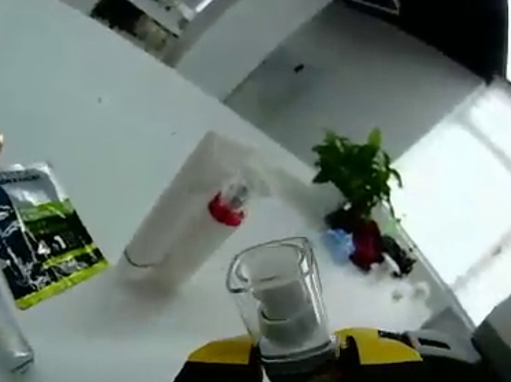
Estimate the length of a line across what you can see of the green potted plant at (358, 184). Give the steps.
Real size ≈ 32.1 cm
Endpoints: (346, 137), (368, 219)
Size in the image = √((368 - 346)² + (219 - 137)²) = 85 px
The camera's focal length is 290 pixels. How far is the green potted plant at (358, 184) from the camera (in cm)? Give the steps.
Depth = focal length × real size / size in the image = 290 × 32.1 / 85 = 109.5 cm
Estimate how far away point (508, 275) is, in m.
1.729
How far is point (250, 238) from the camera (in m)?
0.554
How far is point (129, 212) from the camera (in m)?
0.334
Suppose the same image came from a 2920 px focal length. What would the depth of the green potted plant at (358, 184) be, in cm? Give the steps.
Depth = focal length × real size / size in the image = 2920 × 32.1 / 85 = 1102.7 cm
